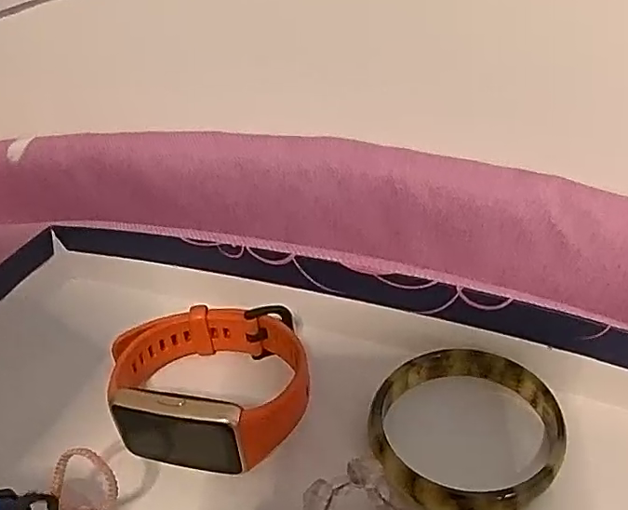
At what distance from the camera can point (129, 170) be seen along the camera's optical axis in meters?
0.310

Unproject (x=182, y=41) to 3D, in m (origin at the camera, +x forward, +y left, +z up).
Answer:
(0.280, 0.064, 0.115)

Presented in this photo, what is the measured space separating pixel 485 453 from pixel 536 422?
2.3 centimetres

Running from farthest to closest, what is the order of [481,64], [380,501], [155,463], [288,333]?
1. [481,64]
2. [288,333]
3. [155,463]
4. [380,501]

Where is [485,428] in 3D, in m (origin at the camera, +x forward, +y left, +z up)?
(0.166, -0.054, -0.051)

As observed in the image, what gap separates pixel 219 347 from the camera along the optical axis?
0.663 feet

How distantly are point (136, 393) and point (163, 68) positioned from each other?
201 mm

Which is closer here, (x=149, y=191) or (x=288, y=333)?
(x=288, y=333)

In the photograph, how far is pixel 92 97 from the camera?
0.325 metres

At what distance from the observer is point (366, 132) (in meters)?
0.266

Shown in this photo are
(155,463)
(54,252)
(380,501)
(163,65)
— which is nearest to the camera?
(380,501)

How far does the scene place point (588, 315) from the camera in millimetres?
165

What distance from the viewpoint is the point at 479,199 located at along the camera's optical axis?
0.234 metres

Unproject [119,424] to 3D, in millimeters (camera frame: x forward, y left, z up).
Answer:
(160, 59, -50)

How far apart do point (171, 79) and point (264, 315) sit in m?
0.167

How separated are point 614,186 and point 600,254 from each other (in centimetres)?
3.3

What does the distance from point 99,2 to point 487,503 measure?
30.6cm

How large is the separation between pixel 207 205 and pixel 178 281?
72 millimetres

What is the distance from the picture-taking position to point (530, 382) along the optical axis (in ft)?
0.561

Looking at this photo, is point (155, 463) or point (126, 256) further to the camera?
point (126, 256)

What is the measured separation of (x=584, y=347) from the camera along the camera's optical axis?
0.167 m

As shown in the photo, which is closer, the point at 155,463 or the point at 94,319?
the point at 155,463

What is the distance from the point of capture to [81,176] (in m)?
0.326
